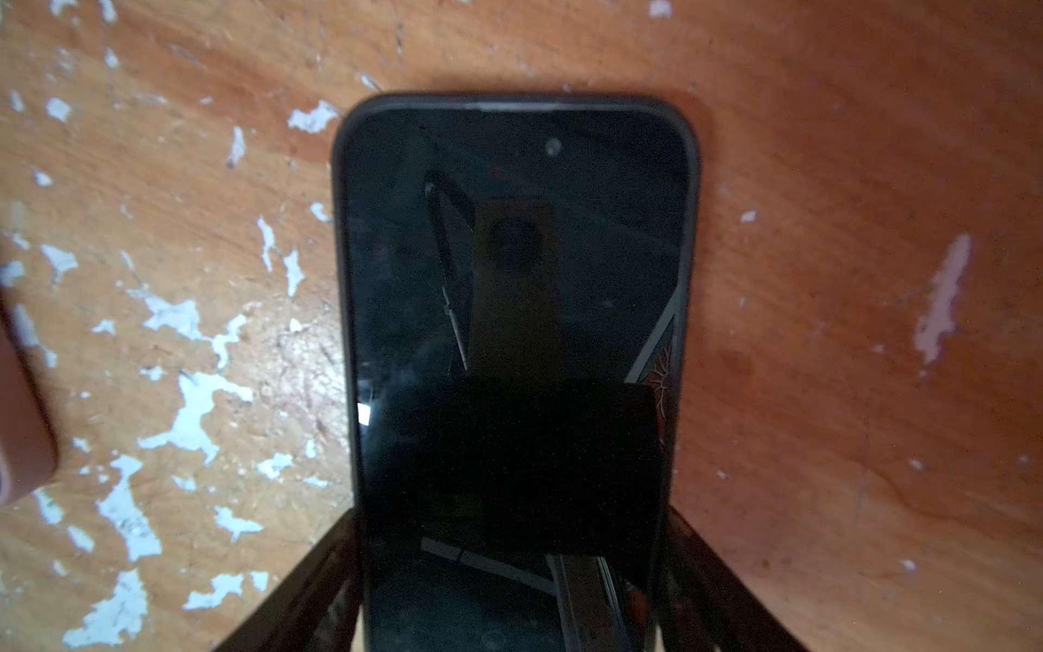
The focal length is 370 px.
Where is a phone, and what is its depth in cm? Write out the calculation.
Location: (519, 560)
Opposite edges: (347, 373), (679, 373)
Apparent size = 679 - 347 = 332 px
Actual size ≈ 8.0 cm
Distance = focal length × actual size / apparent size = 370 × 8.0 / 332 = 8.9 cm
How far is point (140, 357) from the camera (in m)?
0.099
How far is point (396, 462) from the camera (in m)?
0.091
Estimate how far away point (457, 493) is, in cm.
9.1
